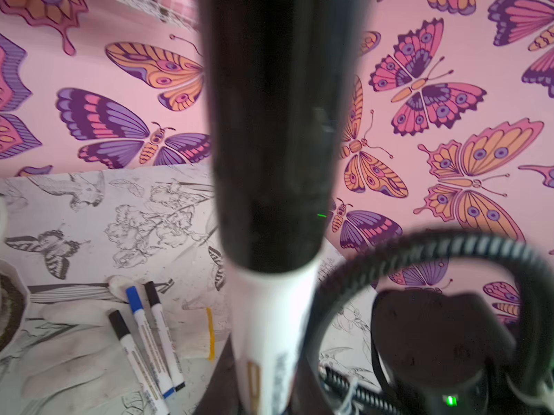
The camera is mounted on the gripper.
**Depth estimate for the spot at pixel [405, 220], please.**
Maybe 62.7 cm.

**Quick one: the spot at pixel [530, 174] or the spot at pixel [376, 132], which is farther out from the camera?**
The spot at pixel [376, 132] lies farther out.

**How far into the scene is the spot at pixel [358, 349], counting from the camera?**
Maybe 48.4 cm.

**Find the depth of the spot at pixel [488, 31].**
Roughly 48.0 cm from the viewpoint.

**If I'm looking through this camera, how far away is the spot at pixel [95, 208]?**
Approximately 39.8 cm.

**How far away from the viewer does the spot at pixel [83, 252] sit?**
It's 33.9 cm away.

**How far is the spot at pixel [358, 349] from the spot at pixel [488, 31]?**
Close to 64.9 cm.

